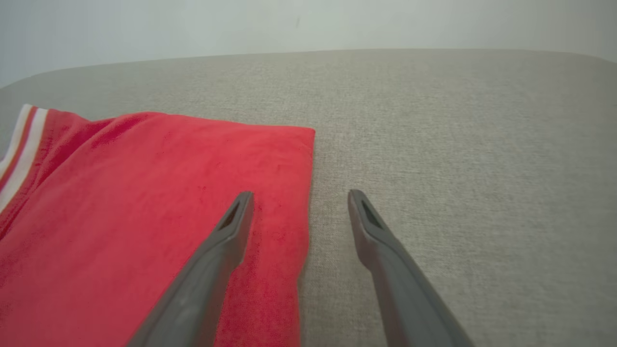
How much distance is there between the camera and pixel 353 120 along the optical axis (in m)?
0.197

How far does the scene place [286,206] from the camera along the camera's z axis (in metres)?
0.131

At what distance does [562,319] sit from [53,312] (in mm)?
239

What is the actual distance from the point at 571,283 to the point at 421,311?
116 millimetres

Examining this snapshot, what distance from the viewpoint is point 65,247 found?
0.397 ft

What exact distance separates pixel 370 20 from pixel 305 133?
398mm

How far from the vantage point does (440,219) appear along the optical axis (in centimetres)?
13.7

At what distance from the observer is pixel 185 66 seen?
0.321m

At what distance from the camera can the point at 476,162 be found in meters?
0.160

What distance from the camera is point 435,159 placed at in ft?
0.539

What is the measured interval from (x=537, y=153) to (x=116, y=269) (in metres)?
0.268

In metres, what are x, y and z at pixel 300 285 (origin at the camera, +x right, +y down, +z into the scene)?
(-0.005, 0.049, 0.122)

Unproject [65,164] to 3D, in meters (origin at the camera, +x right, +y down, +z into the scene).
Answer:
(-0.158, -0.017, 0.146)

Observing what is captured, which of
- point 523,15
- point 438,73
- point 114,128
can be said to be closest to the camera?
point 114,128

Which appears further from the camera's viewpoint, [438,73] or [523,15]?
[523,15]

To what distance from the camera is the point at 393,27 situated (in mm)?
432

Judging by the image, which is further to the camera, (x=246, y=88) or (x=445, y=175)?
(x=246, y=88)

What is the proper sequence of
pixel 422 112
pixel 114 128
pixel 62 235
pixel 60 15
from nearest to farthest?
pixel 62 235, pixel 114 128, pixel 422 112, pixel 60 15

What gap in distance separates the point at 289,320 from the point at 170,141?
0.135 meters

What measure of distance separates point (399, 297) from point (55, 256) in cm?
16.9

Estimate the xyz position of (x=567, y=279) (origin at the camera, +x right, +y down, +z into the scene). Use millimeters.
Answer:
(130, 45, 113)

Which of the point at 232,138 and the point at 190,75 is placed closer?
the point at 232,138

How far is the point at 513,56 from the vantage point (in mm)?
272
